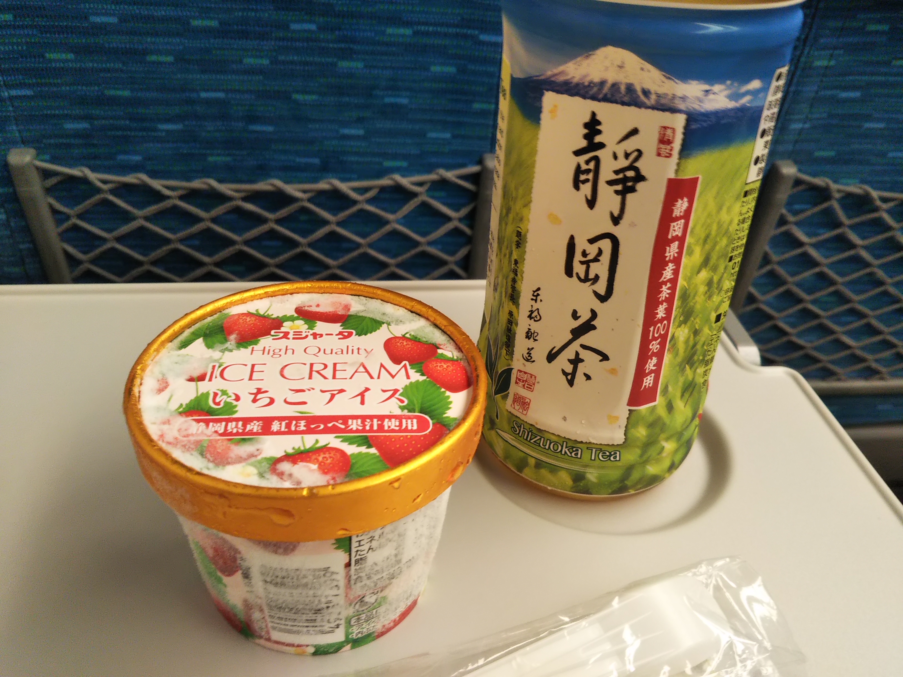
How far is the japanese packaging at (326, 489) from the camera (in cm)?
18.3
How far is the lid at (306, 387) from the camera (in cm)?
17.1
